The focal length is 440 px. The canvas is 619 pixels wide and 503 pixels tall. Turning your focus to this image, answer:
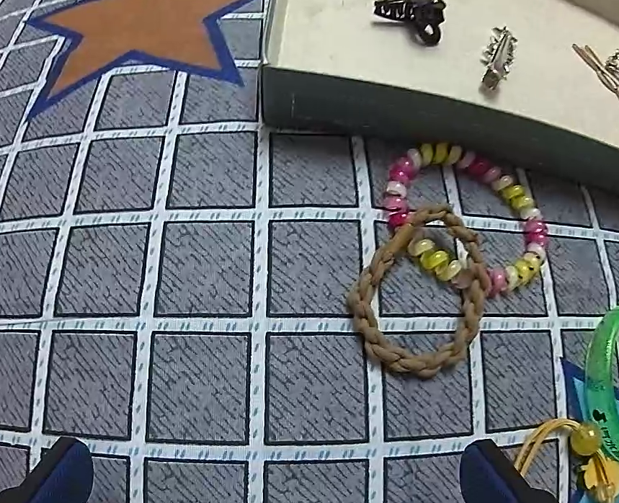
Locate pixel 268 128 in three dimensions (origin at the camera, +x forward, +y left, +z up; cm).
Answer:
(18.3, 1.7, 5.2)

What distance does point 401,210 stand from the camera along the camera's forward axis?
0.552 ft

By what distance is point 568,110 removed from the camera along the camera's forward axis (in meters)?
0.210

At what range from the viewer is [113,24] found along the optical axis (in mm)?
211

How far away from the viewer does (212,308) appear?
0.149 metres

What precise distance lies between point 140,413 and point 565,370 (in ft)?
0.524

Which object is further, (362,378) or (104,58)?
(104,58)

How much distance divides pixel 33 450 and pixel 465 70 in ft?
0.840

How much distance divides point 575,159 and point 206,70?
0.174 meters

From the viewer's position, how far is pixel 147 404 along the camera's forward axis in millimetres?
133

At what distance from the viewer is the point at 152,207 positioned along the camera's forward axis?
0.535 ft

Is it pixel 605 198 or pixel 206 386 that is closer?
pixel 206 386

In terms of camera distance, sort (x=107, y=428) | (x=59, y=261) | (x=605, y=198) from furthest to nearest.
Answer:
1. (x=605, y=198)
2. (x=59, y=261)
3. (x=107, y=428)

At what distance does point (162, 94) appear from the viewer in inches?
7.43

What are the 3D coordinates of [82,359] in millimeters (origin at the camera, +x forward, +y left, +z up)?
(137, 79, -36)

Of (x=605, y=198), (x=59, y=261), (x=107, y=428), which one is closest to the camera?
(x=107, y=428)

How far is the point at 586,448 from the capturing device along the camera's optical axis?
0.132 meters

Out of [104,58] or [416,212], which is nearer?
[416,212]

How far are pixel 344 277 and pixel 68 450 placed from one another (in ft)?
0.349

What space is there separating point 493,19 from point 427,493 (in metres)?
0.265

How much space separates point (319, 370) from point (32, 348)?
0.105 meters

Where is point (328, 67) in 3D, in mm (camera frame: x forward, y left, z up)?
(200, -10, 88)

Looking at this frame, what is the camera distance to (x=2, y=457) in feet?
0.386
